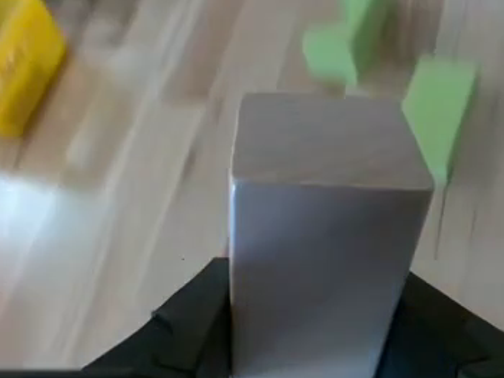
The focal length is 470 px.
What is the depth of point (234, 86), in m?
0.297
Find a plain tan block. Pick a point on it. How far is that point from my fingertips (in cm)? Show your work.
Where the fingertips would meet: pixel (300, 282), depth: about 11.0 cm
Plain tan block: pixel (324, 262), depth: about 7.5 cm
Forward = object depth - fingertip depth = 7.5 - 11.0 = -3.5 cm
Right of the fingertips: about 0.1 cm
Down from the fingertips: about -0.9 cm
Straight-line distance = sqrt(forward^2 + right^2 + down^2) = sqrt((-3.5)^2 + 0.1^2 + (-0.9)^2) = 3.6 cm
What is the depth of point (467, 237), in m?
0.213
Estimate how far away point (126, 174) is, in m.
0.299
